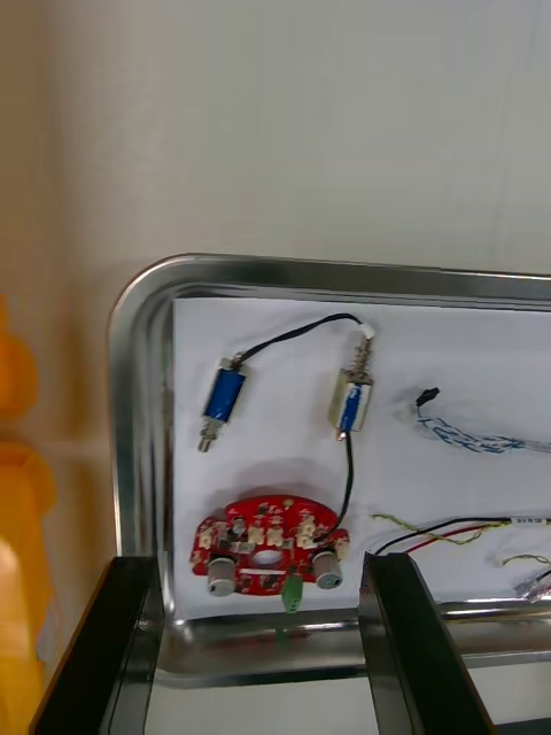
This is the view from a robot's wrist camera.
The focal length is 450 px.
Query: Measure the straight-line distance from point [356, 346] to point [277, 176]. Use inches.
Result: About 3.7 inches.
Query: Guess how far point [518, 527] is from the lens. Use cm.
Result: About 29.7 centimetres.
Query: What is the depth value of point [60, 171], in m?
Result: About 0.197 metres.
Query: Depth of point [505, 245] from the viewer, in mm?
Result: About 233 millimetres.
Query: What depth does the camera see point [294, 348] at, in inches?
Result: About 9.2 inches.
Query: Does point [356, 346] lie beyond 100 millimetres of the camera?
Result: Yes.
